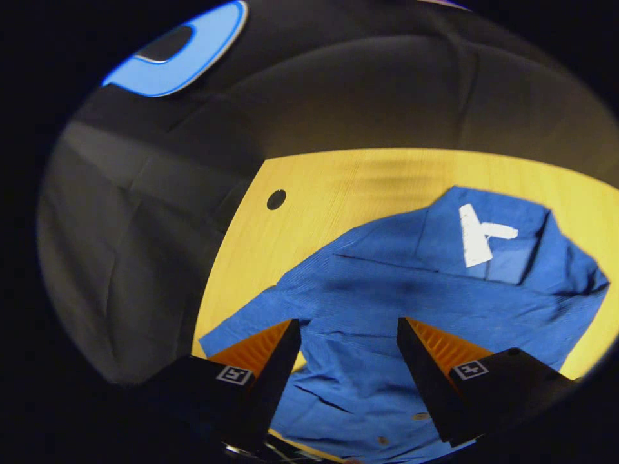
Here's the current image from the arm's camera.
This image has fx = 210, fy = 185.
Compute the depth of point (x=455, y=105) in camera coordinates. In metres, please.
It's roughly 0.16 metres from the lens.

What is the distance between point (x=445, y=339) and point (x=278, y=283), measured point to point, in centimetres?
Close to 29 centimetres.

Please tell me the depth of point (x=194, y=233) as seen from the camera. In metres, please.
About 0.74 metres.

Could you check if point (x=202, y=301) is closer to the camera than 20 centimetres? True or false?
False.

